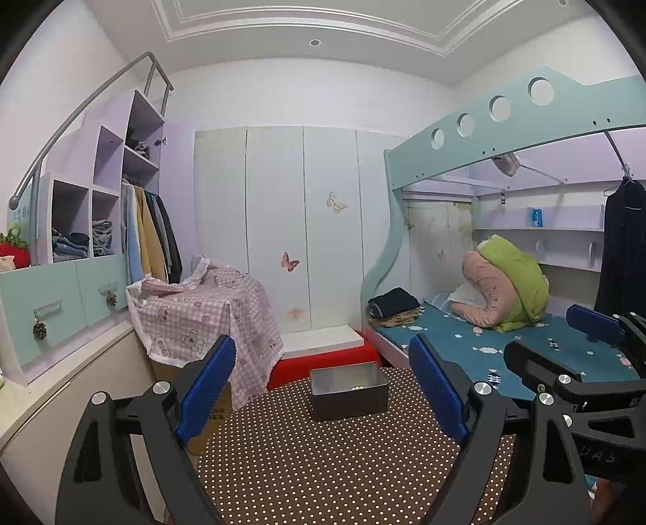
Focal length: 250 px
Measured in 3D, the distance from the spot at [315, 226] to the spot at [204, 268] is 79 centimetres.
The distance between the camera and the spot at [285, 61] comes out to 150 centimetres.
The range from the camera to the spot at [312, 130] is 162 centimetres.
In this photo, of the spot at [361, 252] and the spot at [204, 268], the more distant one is the spot at [361, 252].
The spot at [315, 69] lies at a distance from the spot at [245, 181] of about 115 centimetres.
